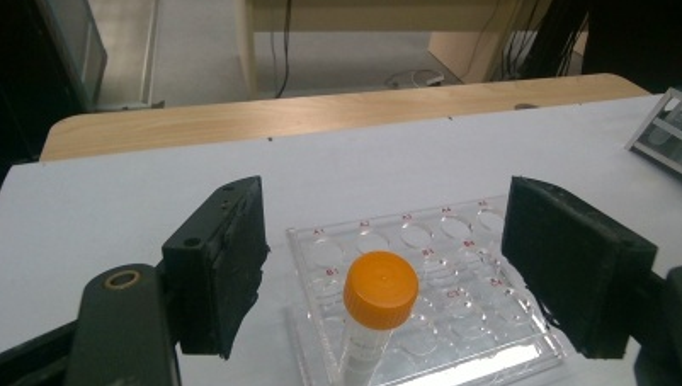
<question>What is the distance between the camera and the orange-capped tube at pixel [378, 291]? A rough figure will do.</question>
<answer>102 mm</answer>
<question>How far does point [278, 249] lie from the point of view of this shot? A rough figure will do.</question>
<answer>258 mm</answer>
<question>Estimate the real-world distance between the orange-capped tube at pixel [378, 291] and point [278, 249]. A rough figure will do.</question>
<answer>165 mm</answer>
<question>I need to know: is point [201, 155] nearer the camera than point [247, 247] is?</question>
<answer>no</answer>
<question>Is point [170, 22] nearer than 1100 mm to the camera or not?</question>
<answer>no</answer>
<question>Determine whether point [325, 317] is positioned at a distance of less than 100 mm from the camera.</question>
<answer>no</answer>
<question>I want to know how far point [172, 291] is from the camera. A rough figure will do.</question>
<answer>67 mm</answer>
